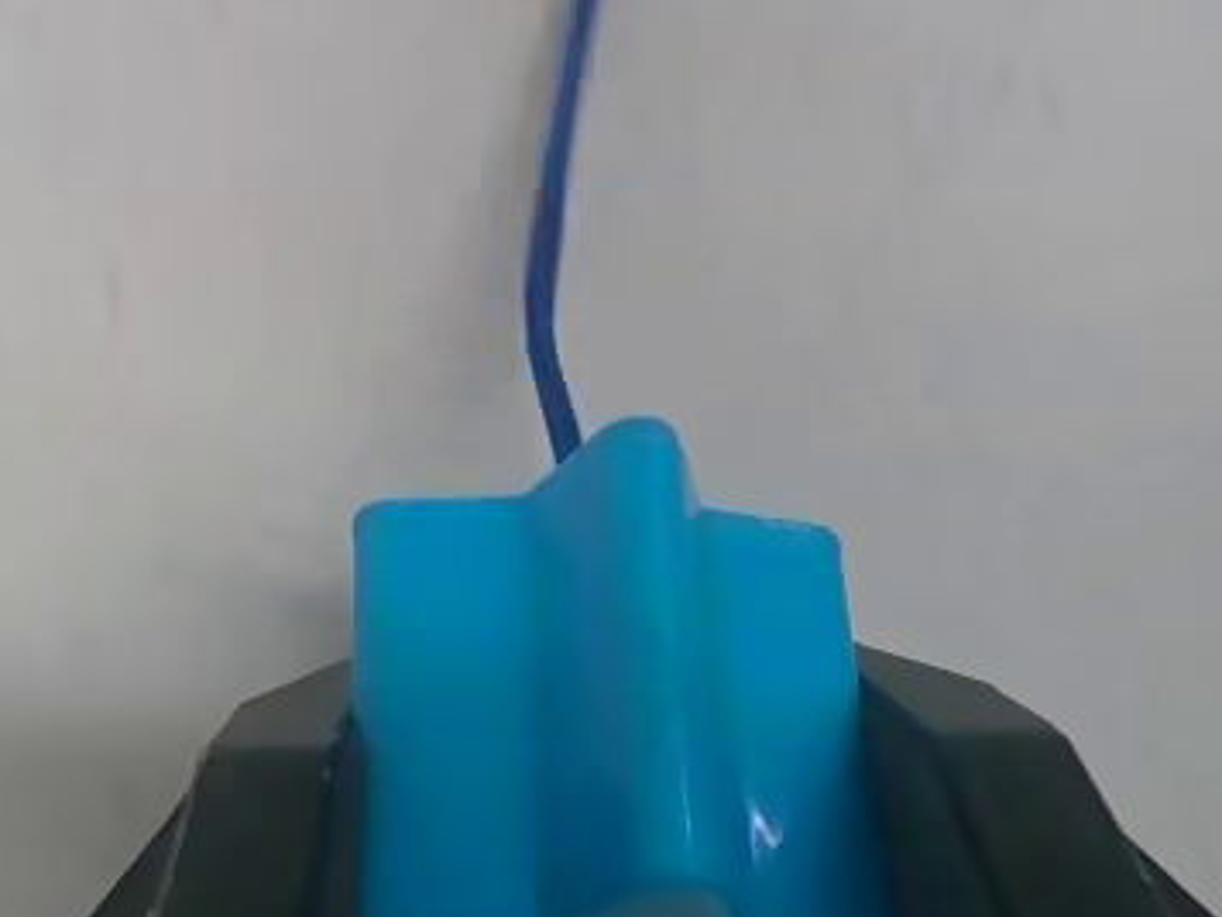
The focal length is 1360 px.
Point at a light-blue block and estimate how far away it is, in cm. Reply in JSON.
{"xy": [605, 678], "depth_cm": 7.9}
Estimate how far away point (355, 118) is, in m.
0.135
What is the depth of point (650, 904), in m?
0.073
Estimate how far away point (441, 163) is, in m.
0.135
